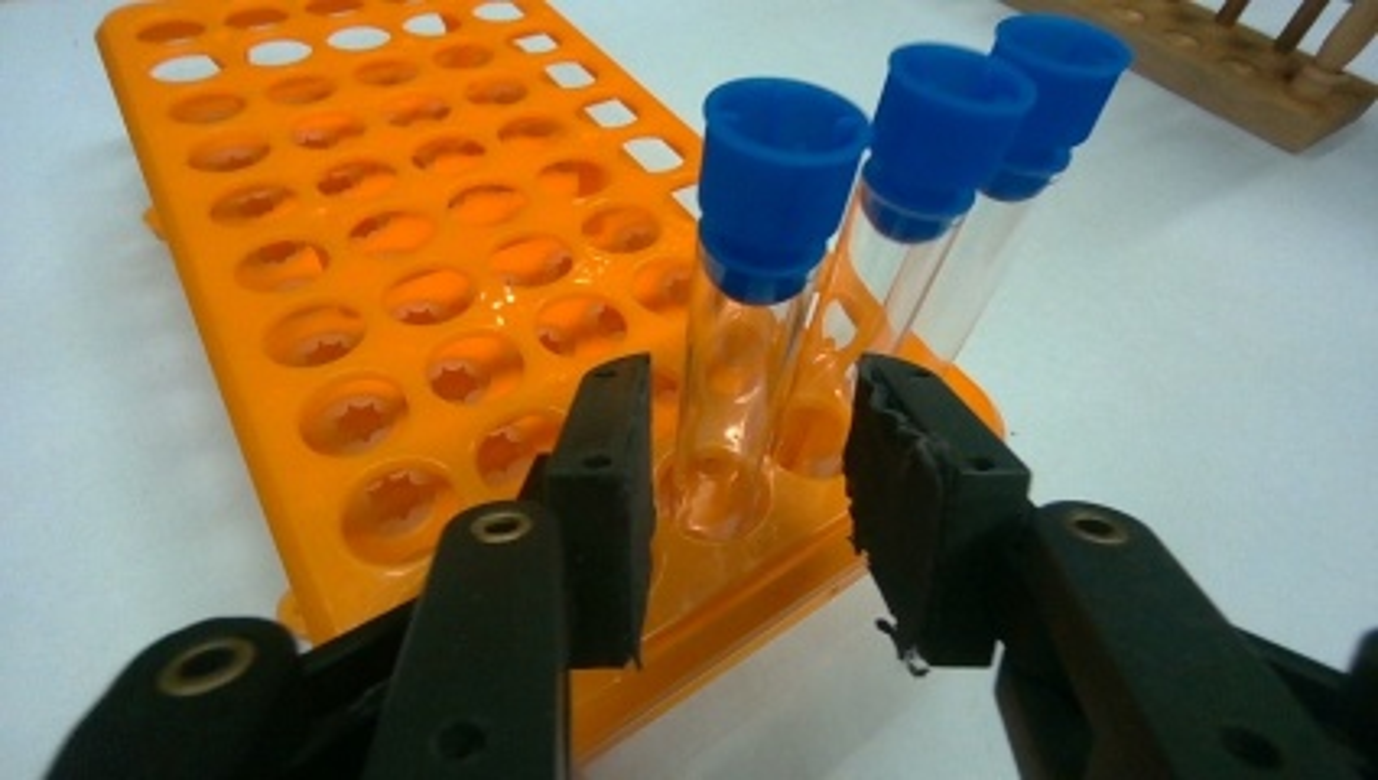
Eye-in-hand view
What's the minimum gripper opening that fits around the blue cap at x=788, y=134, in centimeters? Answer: about 1.4 cm
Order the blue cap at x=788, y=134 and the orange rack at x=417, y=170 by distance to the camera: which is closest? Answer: the blue cap
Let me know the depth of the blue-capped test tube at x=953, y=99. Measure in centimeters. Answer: about 7.4 cm
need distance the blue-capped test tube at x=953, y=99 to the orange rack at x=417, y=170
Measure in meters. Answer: about 0.135 m
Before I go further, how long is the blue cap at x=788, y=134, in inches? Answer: about 0.9 in
